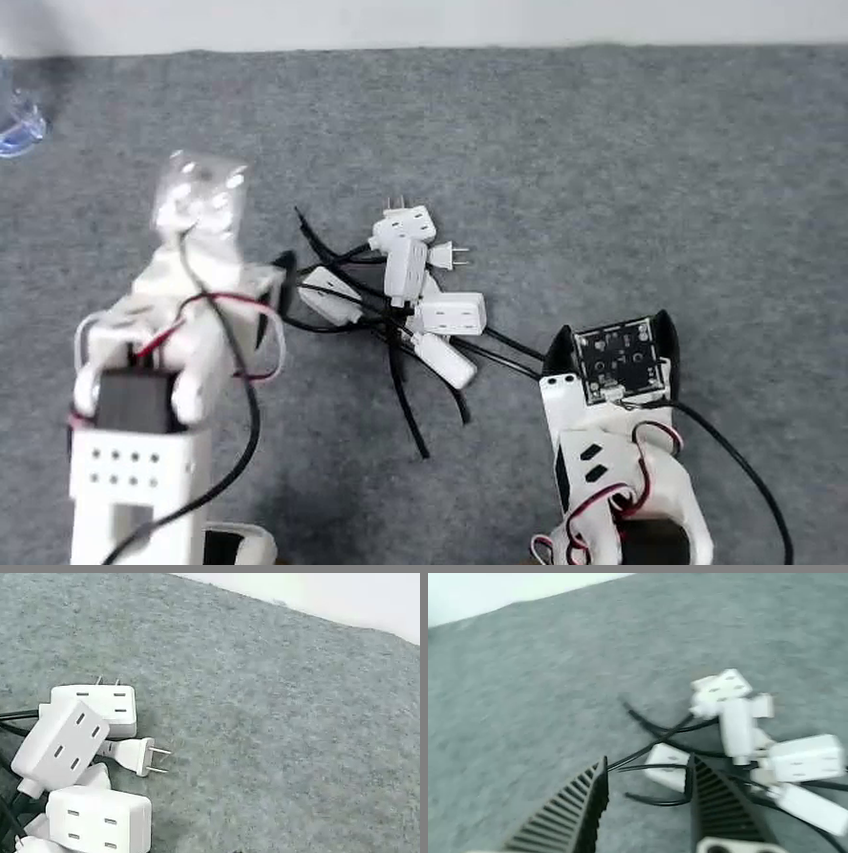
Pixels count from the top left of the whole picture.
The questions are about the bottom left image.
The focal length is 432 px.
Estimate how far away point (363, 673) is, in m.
0.378
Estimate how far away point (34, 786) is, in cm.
22.8
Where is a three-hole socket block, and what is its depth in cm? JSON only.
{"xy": [60, 744], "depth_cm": 23.3}
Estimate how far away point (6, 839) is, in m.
0.234
